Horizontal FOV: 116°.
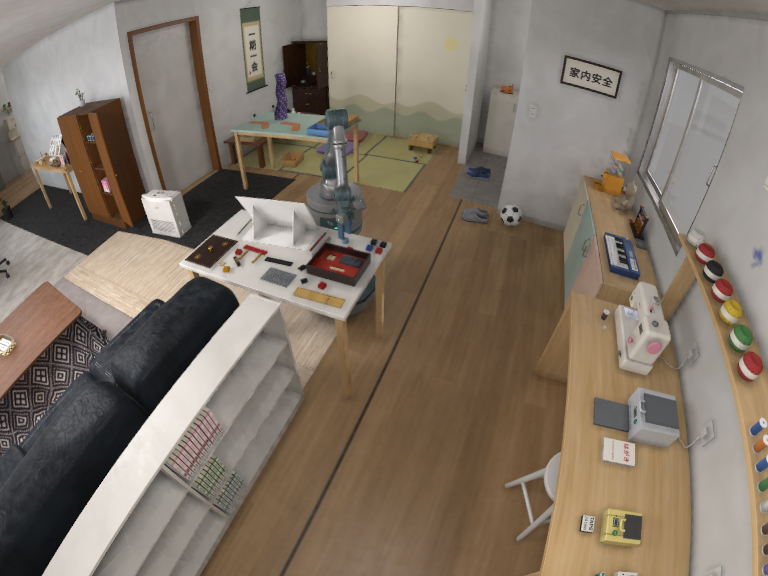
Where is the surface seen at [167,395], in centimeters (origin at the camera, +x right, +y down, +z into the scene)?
(-82.3, 40.9, 124.1)

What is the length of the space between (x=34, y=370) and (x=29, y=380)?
0.277ft

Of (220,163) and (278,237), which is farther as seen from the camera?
(220,163)

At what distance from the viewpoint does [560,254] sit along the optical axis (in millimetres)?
3291

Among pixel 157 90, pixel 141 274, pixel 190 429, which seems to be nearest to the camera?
pixel 190 429

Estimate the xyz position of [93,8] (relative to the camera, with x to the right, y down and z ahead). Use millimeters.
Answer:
(-2685, -2584, 2076)

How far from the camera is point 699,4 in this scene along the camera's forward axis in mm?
1201

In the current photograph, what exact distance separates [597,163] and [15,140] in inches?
393.99

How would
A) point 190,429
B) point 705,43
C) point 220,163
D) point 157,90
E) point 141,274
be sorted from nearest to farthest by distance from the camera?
point 190,429
point 705,43
point 141,274
point 157,90
point 220,163

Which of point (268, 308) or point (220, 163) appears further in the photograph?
point (220, 163)

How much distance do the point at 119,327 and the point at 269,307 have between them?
71.67 inches

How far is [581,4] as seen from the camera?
7.144 feet

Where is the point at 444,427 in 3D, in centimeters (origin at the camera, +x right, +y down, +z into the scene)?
(34.4, 79.4, 204.2)

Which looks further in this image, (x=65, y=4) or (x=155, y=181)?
(x=155, y=181)

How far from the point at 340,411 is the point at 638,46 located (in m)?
3.597

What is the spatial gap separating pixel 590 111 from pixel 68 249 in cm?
553.7

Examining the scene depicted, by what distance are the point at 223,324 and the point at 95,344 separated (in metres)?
1.511

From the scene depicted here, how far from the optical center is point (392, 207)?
3788 millimetres

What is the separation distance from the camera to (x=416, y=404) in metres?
2.155

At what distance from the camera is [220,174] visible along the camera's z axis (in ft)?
14.467

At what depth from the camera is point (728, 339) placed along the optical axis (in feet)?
2.977

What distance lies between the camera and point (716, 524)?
76.6 cm

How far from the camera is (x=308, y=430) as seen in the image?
79.03 inches
